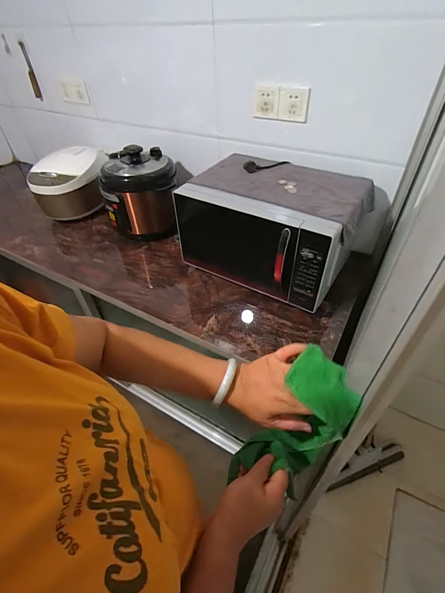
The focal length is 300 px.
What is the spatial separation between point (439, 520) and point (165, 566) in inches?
53.94

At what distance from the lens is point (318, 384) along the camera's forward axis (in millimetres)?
381

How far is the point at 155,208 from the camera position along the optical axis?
3.719 feet

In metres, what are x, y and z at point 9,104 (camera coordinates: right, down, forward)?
(-1.056, -0.954, 1.505)

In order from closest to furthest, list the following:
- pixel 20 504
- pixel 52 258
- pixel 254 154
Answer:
pixel 20 504
pixel 254 154
pixel 52 258

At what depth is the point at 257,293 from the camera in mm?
897

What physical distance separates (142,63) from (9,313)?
4.298 ft

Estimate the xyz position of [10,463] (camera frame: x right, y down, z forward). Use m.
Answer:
(-0.142, 0.111, 0.202)

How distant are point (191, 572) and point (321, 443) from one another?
0.238 m

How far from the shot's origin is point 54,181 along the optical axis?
1.133 metres

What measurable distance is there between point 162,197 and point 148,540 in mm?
1028

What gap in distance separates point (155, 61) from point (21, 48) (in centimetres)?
65.9

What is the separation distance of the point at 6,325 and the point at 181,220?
68.2cm

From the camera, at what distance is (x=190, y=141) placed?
1.122 metres

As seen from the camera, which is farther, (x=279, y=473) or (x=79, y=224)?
(x=79, y=224)

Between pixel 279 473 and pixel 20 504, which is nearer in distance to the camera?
pixel 20 504

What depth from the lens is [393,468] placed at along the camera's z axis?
127.7cm

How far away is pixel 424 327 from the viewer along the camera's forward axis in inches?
10.13

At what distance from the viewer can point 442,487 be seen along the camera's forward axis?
1.190 metres

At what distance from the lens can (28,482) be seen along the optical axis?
0.671 feet

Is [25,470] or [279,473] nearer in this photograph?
[25,470]

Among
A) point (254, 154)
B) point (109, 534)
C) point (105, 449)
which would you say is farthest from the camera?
point (254, 154)

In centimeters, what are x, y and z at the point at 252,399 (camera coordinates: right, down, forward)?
(4.2, 14.2, 41.9)
